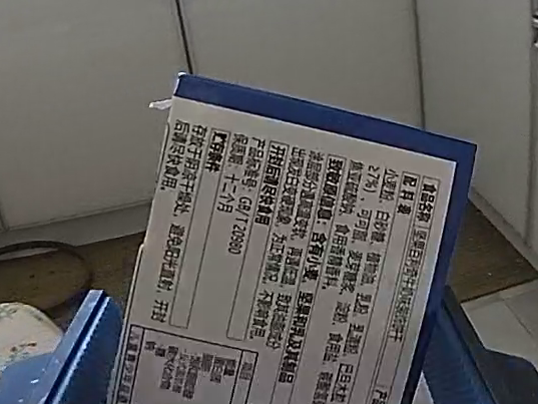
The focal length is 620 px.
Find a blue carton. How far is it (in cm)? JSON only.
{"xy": [293, 340], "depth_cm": 10.7}
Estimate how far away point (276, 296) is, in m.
0.109
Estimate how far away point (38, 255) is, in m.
1.118
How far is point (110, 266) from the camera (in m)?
1.070
